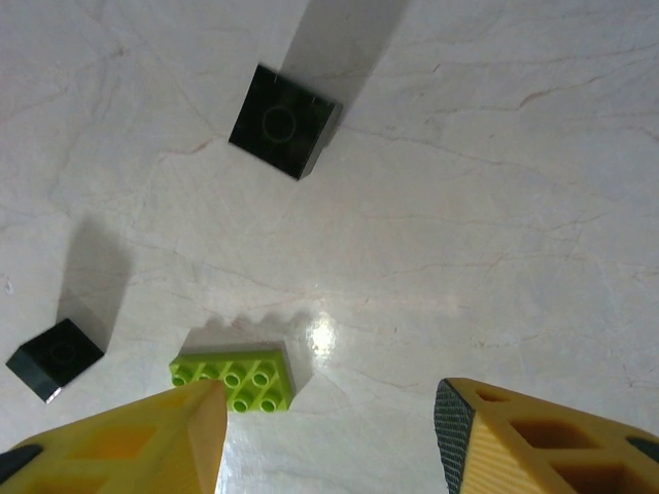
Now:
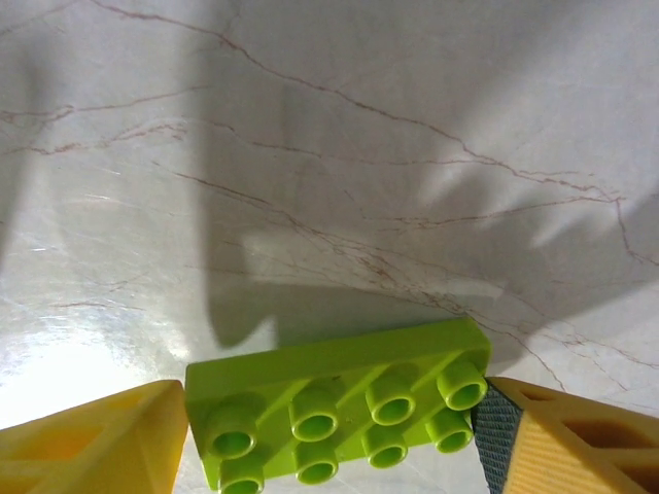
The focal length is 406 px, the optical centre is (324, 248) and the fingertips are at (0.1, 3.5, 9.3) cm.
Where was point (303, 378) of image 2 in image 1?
[202, 363]
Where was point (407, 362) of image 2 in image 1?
[238, 364]
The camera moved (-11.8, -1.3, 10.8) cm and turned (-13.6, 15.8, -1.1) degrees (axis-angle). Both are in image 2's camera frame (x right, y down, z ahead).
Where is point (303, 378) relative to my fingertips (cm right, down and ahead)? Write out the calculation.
In image 1: (202, 363)
Lens distortion: small
With the camera's turn undone = (202, 363) rotated by (13.6, -15.8, 1.1) degrees = (71, 268)
Shift in x = 71 - 303 = -232 px
Pixels from centre = 71 - 324 = -253 px
Depth = (focal length * move right - pixels from centre * move ahead) / shift = (406 * (-11.8) - (-253) * 10.8) / (-232) = (-4790.8 - (-2732.4)) / (-232) = -2058.4 / (-232) = 8.9 cm
Right of the camera = (x - centre x) * depth / focal length = (303 - 324) * 8.9 / 406 = -0.5 cm
Down from the camera = (y - centre y) * depth / focal length = (378 - 248) * 8.9 / 406 = 2.8 cm
From the fingertips = (right, down, depth) - fingertips = (-0.5, 2.8, 8.9) - (0.1, 3.5, 9.3) = (-0.6, -0.7, -0.4) cm
Would closing now pinch that exact spot? yes
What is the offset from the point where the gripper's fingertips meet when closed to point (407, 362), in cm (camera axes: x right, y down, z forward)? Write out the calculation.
In image 1: (238, 364)
Lens distortion: small
With the camera's turn undone = (238, 364) rotated by (13.6, -15.8, 1.1) degrees = (115, 268)
Shift in x = 115 - 407 = -292 px
Pixels from centre = 115 - 324 = -209 px
Depth = (focal length * move right - pixels from centre * move ahead) / shift = (406 * (-11.8) - (-209) * 10.8) / (-292) = (-4790.8 - (-2257.2)) / (-292) = -2533.6 / (-292) = 8.7 cm
Right of the camera = (x - centre x) * depth / focal length = (407 - 324) * 8.7 / 406 = 1.8 cm
Down from the camera = (y - centre y) * depth / focal length = (362 - 248) * 8.7 / 406 = 2.4 cm
From the fingertips = (right, down, depth) - fingertips = (1.8, 2.4, 8.7) - (0.1, 3.5, 9.3) = (1.7, -1.1, -0.6) cm
Would closing now pinch that exact spot? maybe
